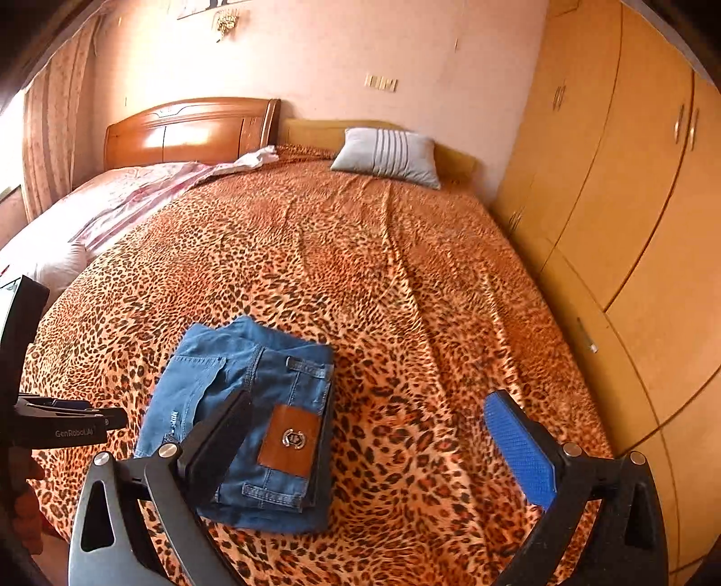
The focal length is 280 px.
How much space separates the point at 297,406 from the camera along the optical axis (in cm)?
28.4

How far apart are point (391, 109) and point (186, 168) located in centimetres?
111.6

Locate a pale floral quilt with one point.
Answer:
[112, 198]

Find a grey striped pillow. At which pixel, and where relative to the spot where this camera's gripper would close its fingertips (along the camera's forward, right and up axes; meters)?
(387, 155), offset (0.918, 0.098, 0.683)

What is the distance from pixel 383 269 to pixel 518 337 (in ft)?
1.000

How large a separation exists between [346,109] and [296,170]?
54.8cm

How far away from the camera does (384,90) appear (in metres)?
1.098

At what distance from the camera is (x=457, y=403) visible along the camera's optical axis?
0.354 meters

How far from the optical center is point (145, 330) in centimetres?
34.6

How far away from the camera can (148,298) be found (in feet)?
1.295

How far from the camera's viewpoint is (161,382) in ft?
0.865

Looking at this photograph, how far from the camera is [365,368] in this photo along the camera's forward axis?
0.377 meters

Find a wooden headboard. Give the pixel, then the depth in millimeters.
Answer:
(189,131), 1110 millimeters

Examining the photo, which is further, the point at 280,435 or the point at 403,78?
the point at 403,78

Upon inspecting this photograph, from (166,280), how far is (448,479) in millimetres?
569

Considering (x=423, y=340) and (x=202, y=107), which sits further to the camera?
(x=202, y=107)

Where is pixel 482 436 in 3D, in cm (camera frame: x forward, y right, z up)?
(32.0, 15.9, -17.1)

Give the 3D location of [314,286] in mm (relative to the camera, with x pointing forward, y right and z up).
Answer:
(489, -88, 40)

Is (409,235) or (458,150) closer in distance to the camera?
(409,235)

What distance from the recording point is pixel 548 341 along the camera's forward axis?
0.484 metres
